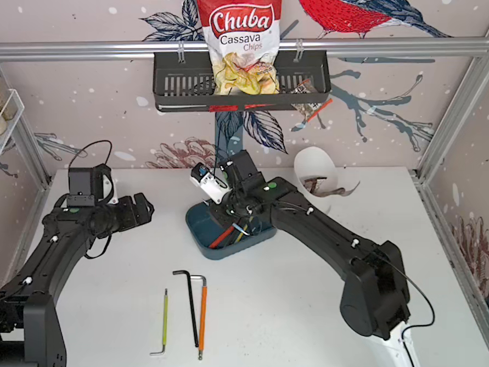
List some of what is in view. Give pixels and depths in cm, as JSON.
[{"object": "green hex key", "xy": [166, 300], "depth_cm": 96.6}]
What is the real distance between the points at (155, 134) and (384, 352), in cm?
84.1
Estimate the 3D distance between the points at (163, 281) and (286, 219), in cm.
42.8
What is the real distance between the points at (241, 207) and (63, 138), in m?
0.695
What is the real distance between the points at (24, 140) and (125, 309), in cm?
57.5
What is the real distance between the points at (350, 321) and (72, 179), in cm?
53.0
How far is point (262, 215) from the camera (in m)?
0.715
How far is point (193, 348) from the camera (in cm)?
89.4
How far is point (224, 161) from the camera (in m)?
0.773
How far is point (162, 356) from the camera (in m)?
0.882
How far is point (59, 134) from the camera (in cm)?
117.7
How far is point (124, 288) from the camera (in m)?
0.987
